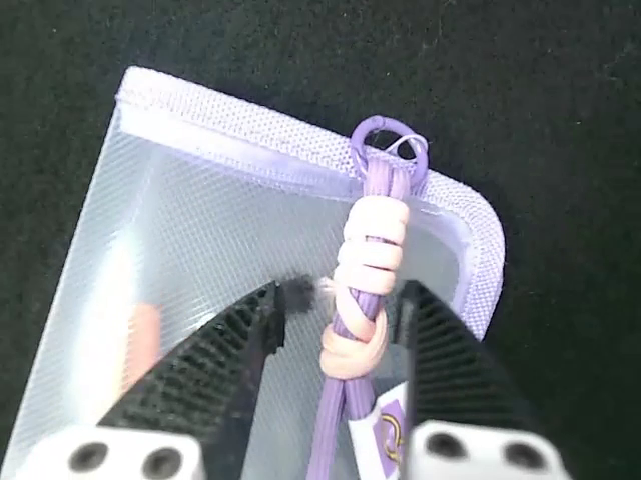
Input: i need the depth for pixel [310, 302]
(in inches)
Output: Approximately 5.7 inches.
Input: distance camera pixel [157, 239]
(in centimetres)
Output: Approximately 14.7 centimetres.
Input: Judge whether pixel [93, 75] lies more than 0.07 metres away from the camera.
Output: Yes.
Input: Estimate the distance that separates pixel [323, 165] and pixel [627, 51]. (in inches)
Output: Approximately 4.1 inches.
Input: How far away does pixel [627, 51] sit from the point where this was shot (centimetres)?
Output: Approximately 14.3 centimetres.
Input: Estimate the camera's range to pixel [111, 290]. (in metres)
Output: Approximately 0.148 metres.
